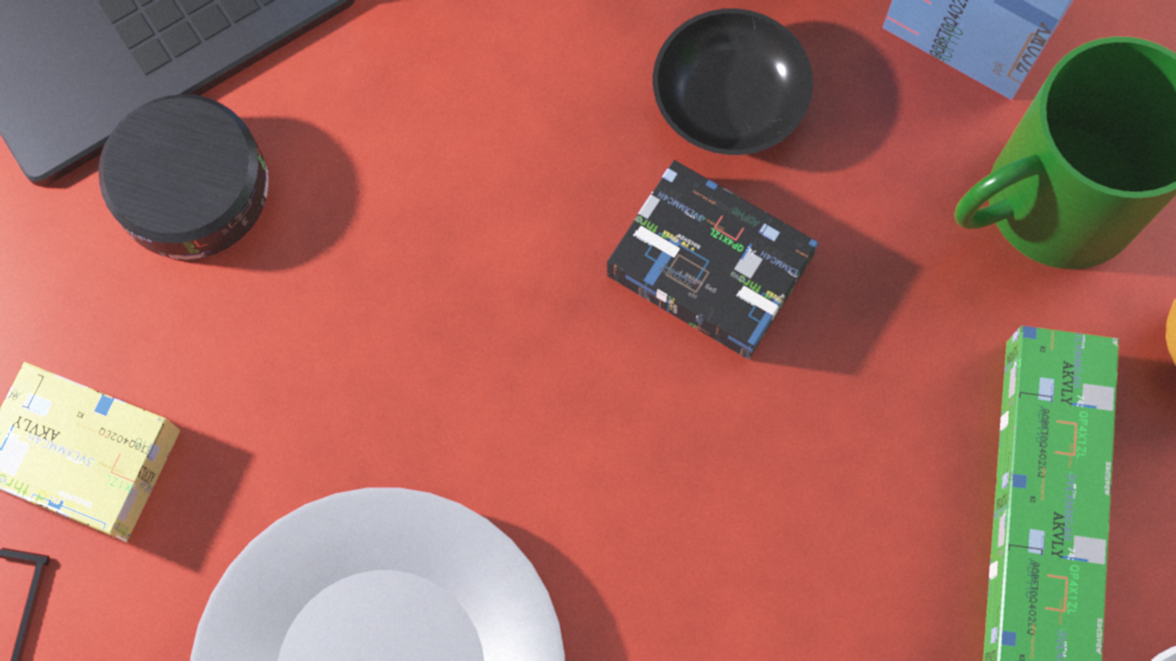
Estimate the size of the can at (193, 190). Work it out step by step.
Real size ≈ 8.9 cm
Endpoints: (136, 108), (231, 244)
Size in the image = √((231 - 136)² + (244 - 108)²) = 166 px
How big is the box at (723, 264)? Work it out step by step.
Real size ≈ 9.0 cm
Endpoints: (637, 214), (784, 301)
Size in the image = √((784 - 637)² + (301 - 214)²) = 171 px
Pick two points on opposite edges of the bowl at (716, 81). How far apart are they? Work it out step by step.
Real size ≈ 8.7 cm
Endpoints: (652, 81), (812, 81)
Size in the image = 812 - 652 = 160 px
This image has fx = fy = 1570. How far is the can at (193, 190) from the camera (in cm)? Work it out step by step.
Depth = focal length × real size / size in the image = 1570 × 8.9 / 166 = 84.2 cm
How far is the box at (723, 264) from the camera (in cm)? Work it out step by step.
Depth = focal length × real size / size in the image = 1570 × 9.0 / 171 = 82.6 cm
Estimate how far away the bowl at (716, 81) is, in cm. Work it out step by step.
Depth = focal length × real size / size in the image = 1570 × 8.7 / 160 = 85.4 cm
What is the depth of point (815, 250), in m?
0.833
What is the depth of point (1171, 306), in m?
0.809
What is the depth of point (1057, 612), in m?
0.762
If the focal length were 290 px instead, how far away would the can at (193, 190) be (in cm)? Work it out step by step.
Depth = focal length × real size / size in the image = 290 × 8.9 / 166 = 15.5 cm
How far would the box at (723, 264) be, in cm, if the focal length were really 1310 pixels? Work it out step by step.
Depth = focal length × real size / size in the image = 1310 × 9.0 / 171 = 68.9 cm
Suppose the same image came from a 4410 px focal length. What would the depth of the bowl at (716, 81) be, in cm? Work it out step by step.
Depth = focal length × real size / size in the image = 4410 × 8.7 / 160 = 239.8 cm
